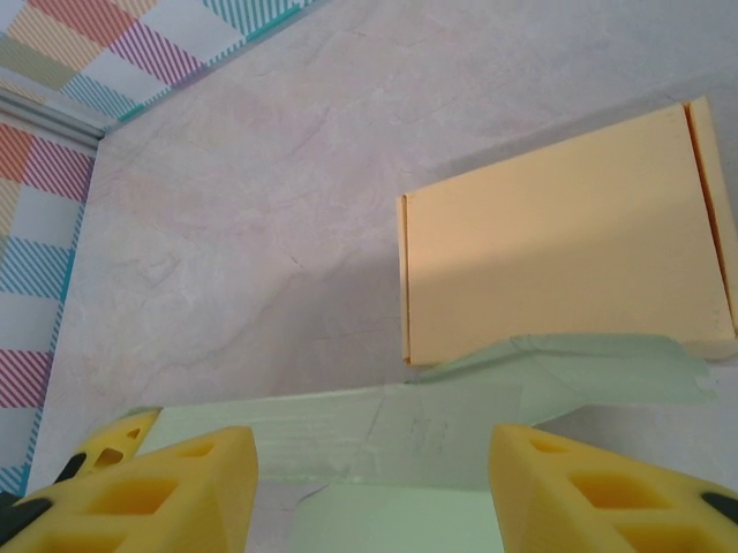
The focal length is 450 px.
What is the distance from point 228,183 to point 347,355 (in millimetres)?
250

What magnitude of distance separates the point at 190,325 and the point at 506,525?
43.2 centimetres

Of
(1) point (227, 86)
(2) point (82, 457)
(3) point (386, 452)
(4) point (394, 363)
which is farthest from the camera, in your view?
(1) point (227, 86)

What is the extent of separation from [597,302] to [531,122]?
0.134 meters

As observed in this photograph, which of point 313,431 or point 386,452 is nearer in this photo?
point 386,452

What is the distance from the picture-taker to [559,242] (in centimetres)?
20.8

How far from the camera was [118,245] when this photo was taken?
0.618 m

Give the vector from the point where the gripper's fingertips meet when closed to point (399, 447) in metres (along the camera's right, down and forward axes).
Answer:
(0.011, 0.022, 0.058)

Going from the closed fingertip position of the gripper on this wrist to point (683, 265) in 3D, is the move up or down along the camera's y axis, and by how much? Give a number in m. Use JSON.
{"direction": "up", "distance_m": 0.040}

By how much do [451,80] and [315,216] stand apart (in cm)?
14.8

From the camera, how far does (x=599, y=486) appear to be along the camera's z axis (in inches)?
2.76

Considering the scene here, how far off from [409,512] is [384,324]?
0.386 feet

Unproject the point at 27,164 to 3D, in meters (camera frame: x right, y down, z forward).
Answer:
(-0.546, -0.185, 0.728)

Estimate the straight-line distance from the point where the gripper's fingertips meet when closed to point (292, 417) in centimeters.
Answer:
10.0

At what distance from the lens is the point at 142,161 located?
62.5 cm

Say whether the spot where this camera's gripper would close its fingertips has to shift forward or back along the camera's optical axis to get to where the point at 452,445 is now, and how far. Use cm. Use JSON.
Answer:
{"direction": "forward", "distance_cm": 5.0}

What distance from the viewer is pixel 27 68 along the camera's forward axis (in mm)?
637

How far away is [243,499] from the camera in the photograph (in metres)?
0.086

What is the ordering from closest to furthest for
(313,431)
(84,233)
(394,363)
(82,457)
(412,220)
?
(313,431) < (82,457) < (412,220) < (394,363) < (84,233)

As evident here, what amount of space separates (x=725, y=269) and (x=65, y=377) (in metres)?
0.745

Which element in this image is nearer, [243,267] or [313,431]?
[313,431]

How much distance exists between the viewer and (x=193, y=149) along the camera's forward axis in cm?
53.9

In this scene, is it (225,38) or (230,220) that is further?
(225,38)

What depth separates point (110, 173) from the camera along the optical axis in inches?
27.25

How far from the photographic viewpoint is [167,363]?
0.476m

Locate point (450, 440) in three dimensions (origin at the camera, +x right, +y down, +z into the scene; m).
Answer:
(0.028, 0.052, 0.144)

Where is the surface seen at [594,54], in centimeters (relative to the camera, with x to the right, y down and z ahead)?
(13.4, -13.0, 26.0)
